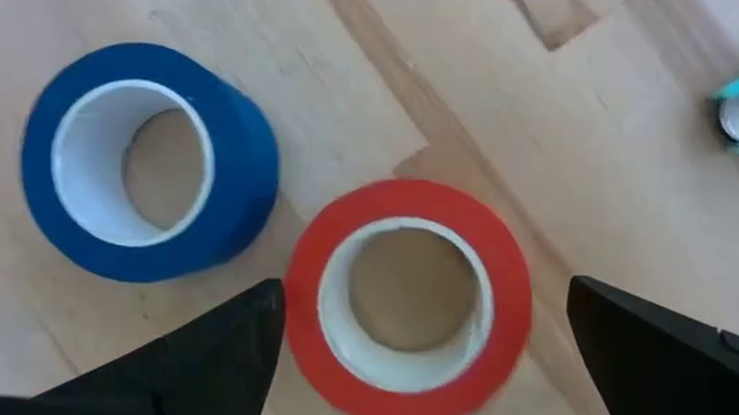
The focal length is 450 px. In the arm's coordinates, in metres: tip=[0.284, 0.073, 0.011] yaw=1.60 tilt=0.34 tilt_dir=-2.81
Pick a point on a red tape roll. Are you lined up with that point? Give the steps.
Red tape roll: at (396, 389)
Where the gripper would land: (440, 286)
Gap right in the picture ≈ -0.011 m
Gap up in the picture ≈ -0.023 m
Picture right, in the arm's axes = (cos(yaw), sin(yaw)) = (cos(1.60), sin(1.60)) = (-0.029, 1.000)
Picture up, in the arm's axes = (-sin(yaw), cos(yaw)) = (-1.000, -0.029)
Move = gap right × picture right + gap up × picture up = -0.011 × (-0.029, 1.000) + (-0.023) × (-1.000, -0.029) = (0.023, -0.010) m
Target = tip + move = (0.284, 0.073) + (0.023, -0.010) = (0.307, 0.063) m
Length of the move = √(0.023² + (-0.010)²) = 0.025 m
Lined up (within 0.02 m)? 0.025 ≥ 0.02, so no
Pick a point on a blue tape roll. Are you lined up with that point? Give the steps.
Blue tape roll: at (131, 80)
Where the gripper would land: (440, 286)
Gap right in the picture ≈ -0.076 m
Gap up in the picture ≈ 0.054 m
Picture right, in the arm's axes = (cos(yaw), sin(yaw)) = (cos(1.60), sin(1.60)) = (-0.029, 1.000)
Picture up, in the arm's axes = (-sin(yaw), cos(yaw)) = (-1.000, -0.029)
Move = gap right × picture right + gap up × picture up = -0.076 × (-0.029, 1.000) + 0.054 × (-1.000, -0.029) = (-0.052, -0.078) m
Target = tip + move = (0.284, 0.073) + (-0.052, -0.078) = (0.232, -0.005) m
Length of the move = √((-0.052)² + (-0.078)²) = 0.094 m
Lined up (within 0.02 m)? 0.094 ≥ 0.02, so no
